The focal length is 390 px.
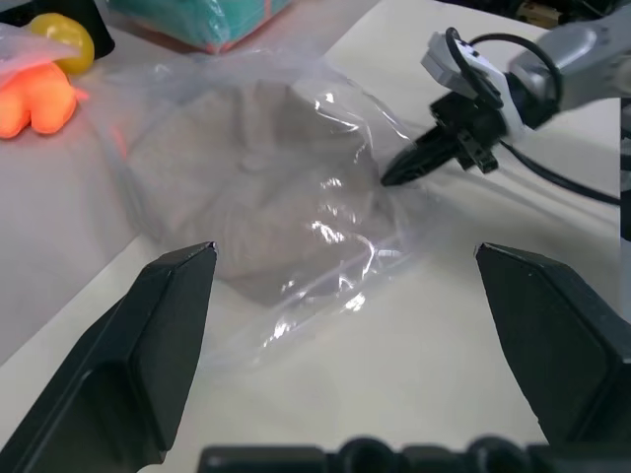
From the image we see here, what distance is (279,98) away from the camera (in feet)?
1.42

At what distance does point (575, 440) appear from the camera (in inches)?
2.57

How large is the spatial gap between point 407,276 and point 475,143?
119 millimetres

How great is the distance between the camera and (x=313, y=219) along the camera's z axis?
0.33 meters

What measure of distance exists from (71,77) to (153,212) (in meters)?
0.24

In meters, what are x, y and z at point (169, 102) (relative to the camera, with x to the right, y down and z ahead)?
(-0.156, -0.147, 0.417)

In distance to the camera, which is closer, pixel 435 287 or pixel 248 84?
pixel 435 287

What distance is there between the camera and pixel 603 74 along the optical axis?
277mm

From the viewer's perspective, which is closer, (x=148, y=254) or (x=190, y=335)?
(x=190, y=335)

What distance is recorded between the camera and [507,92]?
281 millimetres

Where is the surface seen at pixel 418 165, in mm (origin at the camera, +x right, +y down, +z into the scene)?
(91, -64, 338)

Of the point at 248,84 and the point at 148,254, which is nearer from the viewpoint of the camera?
the point at 148,254

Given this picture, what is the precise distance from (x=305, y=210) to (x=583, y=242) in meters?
0.25

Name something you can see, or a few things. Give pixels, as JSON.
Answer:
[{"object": "clear bag", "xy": [335, 211]}]

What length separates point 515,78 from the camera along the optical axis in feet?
0.96

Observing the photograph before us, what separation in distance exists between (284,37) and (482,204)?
0.36 meters

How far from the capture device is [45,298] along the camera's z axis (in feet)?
0.92

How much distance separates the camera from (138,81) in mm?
443
